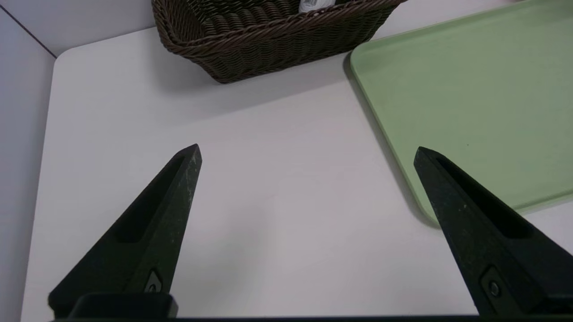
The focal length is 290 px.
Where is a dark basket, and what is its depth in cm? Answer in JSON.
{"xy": [247, 38], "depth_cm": 31.0}
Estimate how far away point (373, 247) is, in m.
0.290
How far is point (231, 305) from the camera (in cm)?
27.9
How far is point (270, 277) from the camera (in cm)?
28.7
